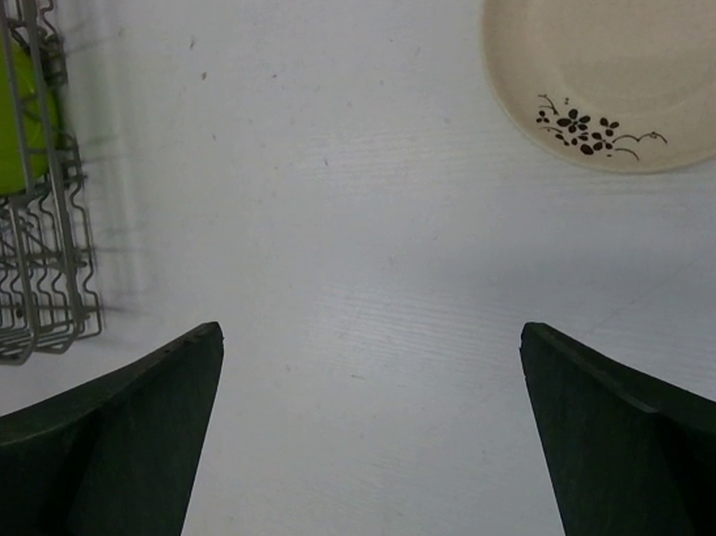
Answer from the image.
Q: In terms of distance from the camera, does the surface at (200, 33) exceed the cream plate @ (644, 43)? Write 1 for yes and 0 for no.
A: 1
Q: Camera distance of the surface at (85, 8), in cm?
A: 46.0 cm
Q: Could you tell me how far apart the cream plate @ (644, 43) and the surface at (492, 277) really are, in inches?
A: 5.4 in
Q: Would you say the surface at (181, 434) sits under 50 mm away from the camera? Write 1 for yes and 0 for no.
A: 0
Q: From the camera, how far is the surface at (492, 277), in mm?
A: 293 mm
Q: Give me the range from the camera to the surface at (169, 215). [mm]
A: 438 mm
